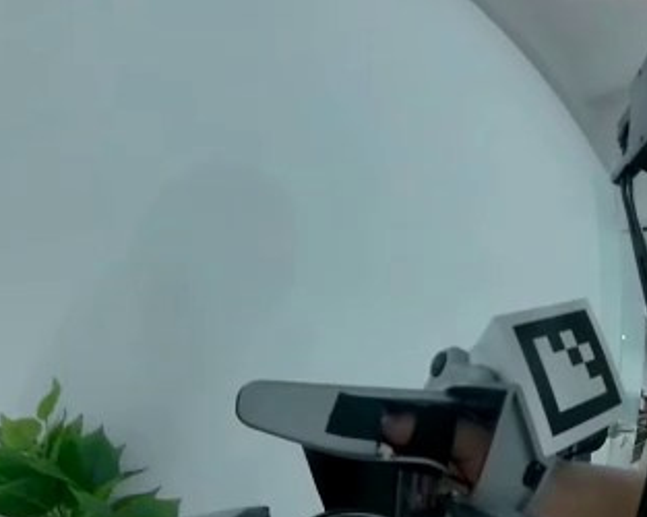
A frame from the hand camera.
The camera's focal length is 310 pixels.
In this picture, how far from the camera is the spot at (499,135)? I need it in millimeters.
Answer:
It's 906 millimeters away.
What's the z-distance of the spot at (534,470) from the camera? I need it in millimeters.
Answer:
Its depth is about 92 millimeters.
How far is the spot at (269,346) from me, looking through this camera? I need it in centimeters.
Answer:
Somewhere near 43.9 centimeters.
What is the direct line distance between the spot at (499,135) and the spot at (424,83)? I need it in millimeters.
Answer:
Roughly 319 millimeters.
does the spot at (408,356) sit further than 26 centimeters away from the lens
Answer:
Yes.
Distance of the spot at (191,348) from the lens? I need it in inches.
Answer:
15.3 inches, roughly.
